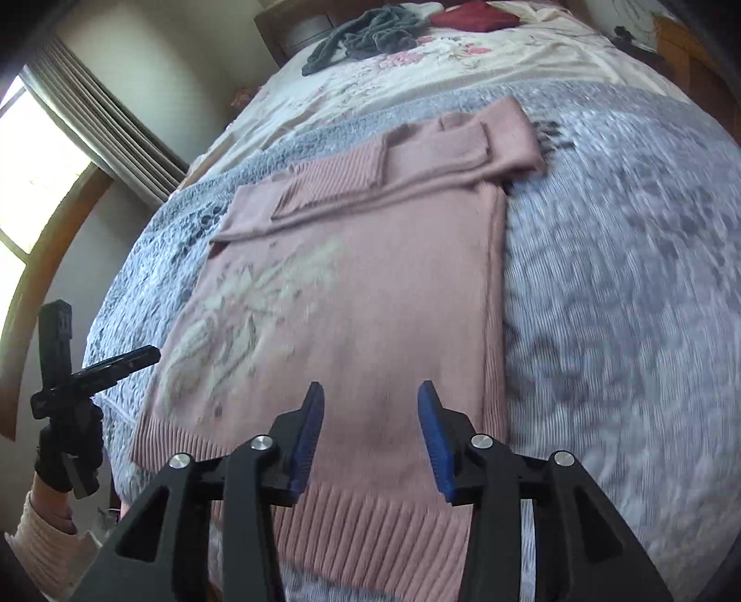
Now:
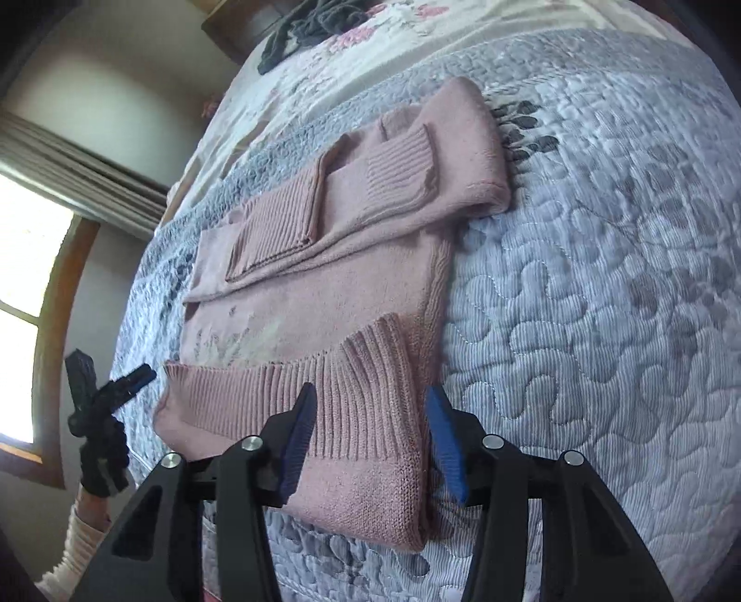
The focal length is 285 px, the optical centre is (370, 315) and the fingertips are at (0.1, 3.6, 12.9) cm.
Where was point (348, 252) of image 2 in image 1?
[416, 193]
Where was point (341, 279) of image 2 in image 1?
[405, 213]
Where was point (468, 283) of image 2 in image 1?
[520, 210]
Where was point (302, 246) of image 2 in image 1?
[368, 189]
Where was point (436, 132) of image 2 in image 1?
[489, 128]
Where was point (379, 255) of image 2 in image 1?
[444, 196]
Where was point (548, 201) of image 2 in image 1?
[569, 173]
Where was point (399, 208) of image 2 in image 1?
[462, 167]
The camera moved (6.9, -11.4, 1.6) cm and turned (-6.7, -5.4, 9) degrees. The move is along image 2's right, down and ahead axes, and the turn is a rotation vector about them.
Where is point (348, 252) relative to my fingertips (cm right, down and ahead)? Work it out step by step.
Same point in image 1: (416, 193)
Lens distortion: too large to triangulate
Depth by eye ≈ 24.8 cm
Right of the camera = (x − centre x) × depth / focal length = (348 − 370) × 24.8 / 285 = -1.9 cm
Down from the camera = (y − centre y) × depth / focal length = (252 − 315) × 24.8 / 285 = -5.5 cm
Offset = (right, down, depth) − fingertips = (-1.9, -5.5, 24.8) − (0.1, 3.6, 12.9) = (-2.0, -9.1, 11.9) cm
Between the fingers? no
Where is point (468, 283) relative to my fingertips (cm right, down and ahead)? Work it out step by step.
Same point in image 1: (520, 210)
Lens distortion: too large to triangulate
Depth by eye ≈ 16.9 cm
Right of the camera ≈ 6.1 cm
Down from the camera ≈ -2.0 cm
Offset = (right, down, depth) − fingertips = (6.1, -2.0, 16.9) − (0.1, 3.6, 12.9) = (6.0, -5.6, 4.0) cm
Between the fingers? no
